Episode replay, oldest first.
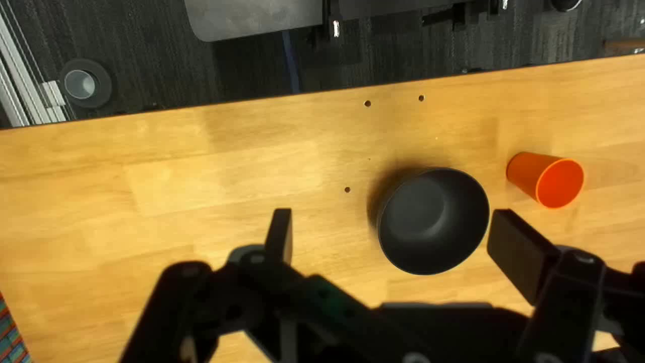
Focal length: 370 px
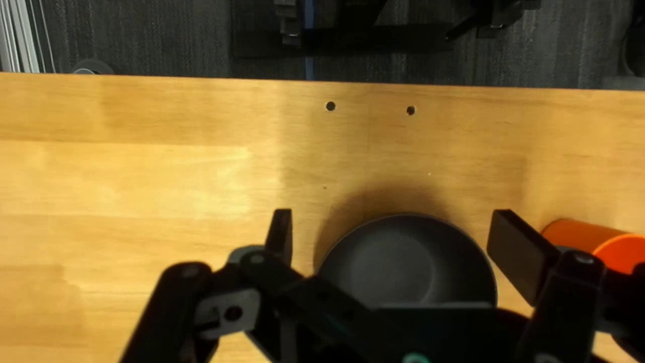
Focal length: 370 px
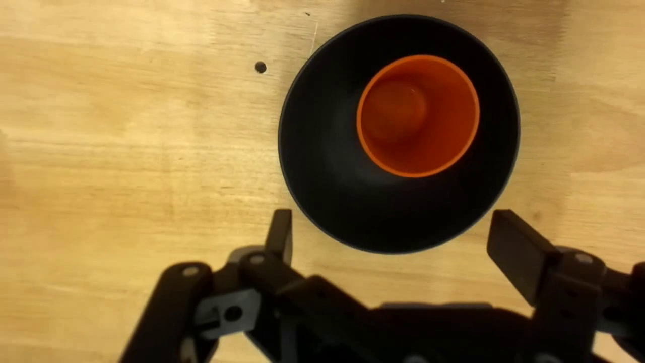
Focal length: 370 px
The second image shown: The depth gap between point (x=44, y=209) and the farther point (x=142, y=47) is 70.3 centimeters.
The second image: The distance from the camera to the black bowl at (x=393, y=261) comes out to 39.7 centimeters.
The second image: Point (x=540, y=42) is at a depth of 112.2 centimeters.
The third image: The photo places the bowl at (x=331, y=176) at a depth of 32.4 centimeters.
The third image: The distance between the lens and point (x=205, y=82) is 31.8 centimeters.
